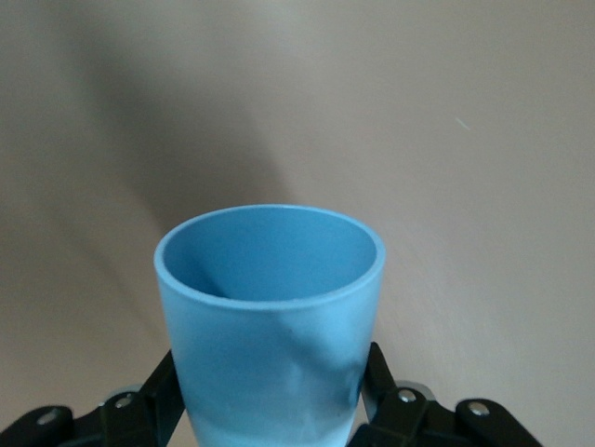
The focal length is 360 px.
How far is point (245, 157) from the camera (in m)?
0.269
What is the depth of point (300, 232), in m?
0.154
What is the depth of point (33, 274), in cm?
28.0
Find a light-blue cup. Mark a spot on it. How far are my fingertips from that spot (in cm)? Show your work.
Where the fingertips would meet: pixel (276, 356), depth ~ 16.4 cm
Light-blue cup: pixel (270, 288), depth ~ 16.6 cm
Forward = object depth - fingertip depth = 16.6 - 16.4 = 0.2 cm
Right of the fingertips ~ -0.3 cm
Down from the fingertips ~ -3.1 cm
Total distance = sqrt(forward**2 + right**2 + down**2) = sqrt(0.2**2 + (-0.3)**2 + (-3.1)**2) = 3.1 cm
